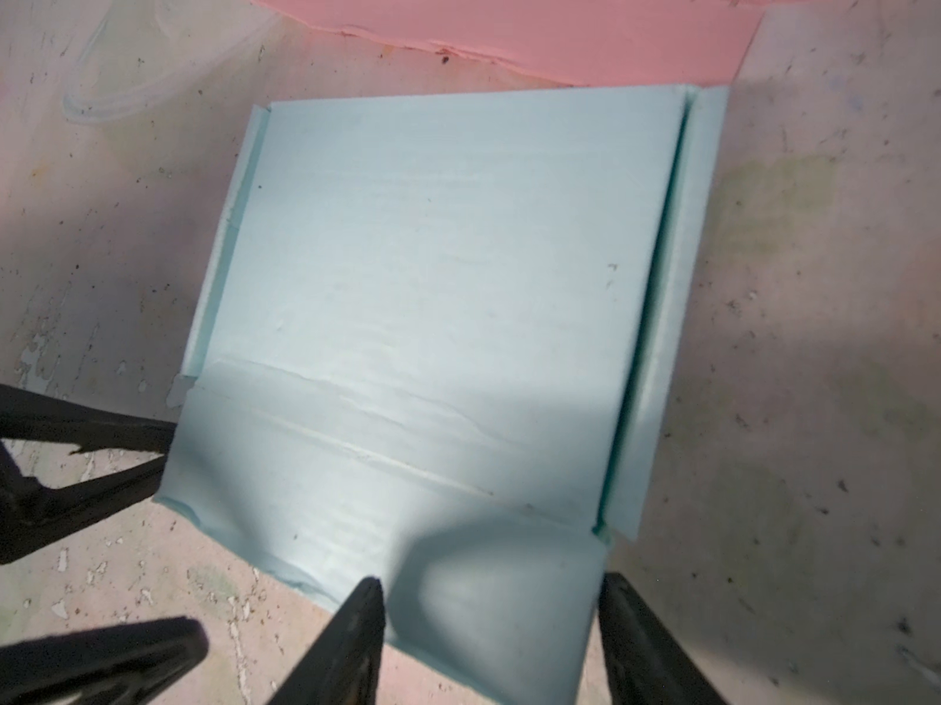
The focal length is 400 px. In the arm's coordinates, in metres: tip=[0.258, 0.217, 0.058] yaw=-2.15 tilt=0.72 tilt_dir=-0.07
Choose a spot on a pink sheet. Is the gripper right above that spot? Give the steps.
Pink sheet: pixel (583, 42)
Going straight down, the gripper lands at: (480, 596)
Gap right in the picture: about 0.024 m
Gap up in the picture: about 0.171 m
Picture right, in the arm's axes = (cos(yaw), sin(yaw)) = (cos(-2.15), sin(-2.15)) = (-0.547, -0.837)
Picture up, in the arm's axes = (-sin(yaw), cos(yaw)) = (0.837, -0.547)
Move = gap right * picture right + gap up * picture up = 0.024 * (-0.547, -0.837) + 0.171 * (0.837, -0.547) = (0.130, -0.114) m
Goal = tip + move = (0.258, 0.217) + (0.130, -0.114) = (0.388, 0.103) m
Distance to move = sqrt(0.130^2 + (-0.114)^2) = 0.173 m
Lined up (within 0.02 m)? 0.173 >= 0.02, so no
